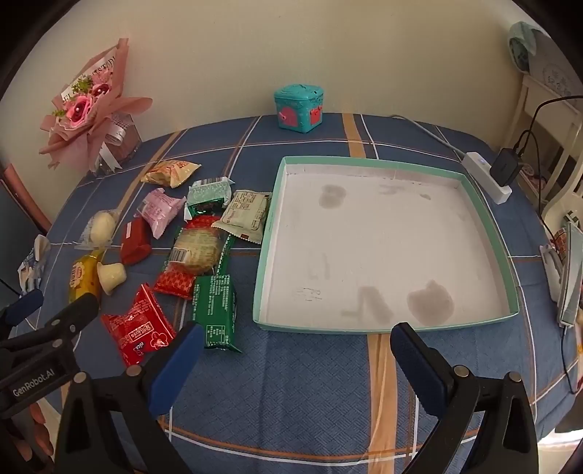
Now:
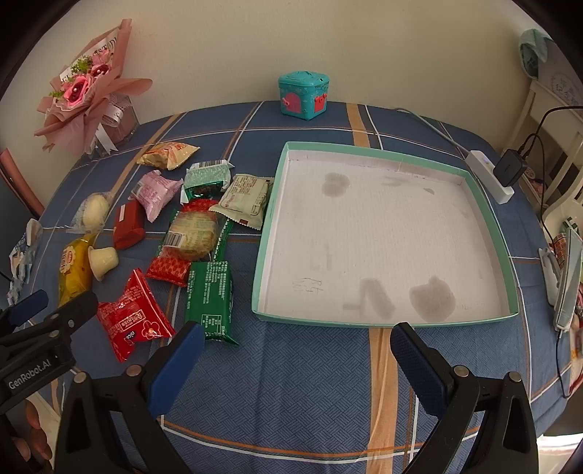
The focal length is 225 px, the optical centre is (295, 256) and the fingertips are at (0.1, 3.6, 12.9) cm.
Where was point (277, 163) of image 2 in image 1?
[275, 178]
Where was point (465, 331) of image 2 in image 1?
[465, 334]
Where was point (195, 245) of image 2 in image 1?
[199, 260]
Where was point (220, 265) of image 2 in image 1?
[223, 279]
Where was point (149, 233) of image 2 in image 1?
[155, 249]
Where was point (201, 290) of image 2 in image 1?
[206, 302]
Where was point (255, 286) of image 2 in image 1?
[256, 296]
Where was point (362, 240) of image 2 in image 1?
[359, 249]
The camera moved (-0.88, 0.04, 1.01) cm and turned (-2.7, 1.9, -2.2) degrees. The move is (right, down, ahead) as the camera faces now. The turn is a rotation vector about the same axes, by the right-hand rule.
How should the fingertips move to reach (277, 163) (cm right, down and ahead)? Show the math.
In image 1: (275, 178)
Lens distortion: small
Without the rotation = (275, 178) rotated by (2.7, -1.9, 2.2) degrees = (270, 165)
Disparity in x = 270 - 277 = -7 px, too small to triangulate
Depth: about 29.5 cm
Right of the camera: about -2.6 cm
Down from the camera: about -13.0 cm
From the fingertips = (right, down, depth) - fingertips = (-2.6, -13.0, 29.5) - (0.1, 3.6, 12.9) = (-2.7, -16.6, 16.6) cm
Between the fingers? no
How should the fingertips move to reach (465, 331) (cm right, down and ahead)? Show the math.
In image 1: (465, 334)
Lens distortion: too large to triangulate
Depth: about 17.7 cm
Right of the camera: about 18.1 cm
Down from the camera: about 8.0 cm
From the fingertips = (right, down, depth) - fingertips = (18.1, 8.0, 17.7) - (0.1, 3.6, 12.9) = (18.0, 4.4, 4.8) cm
Between the fingers? no
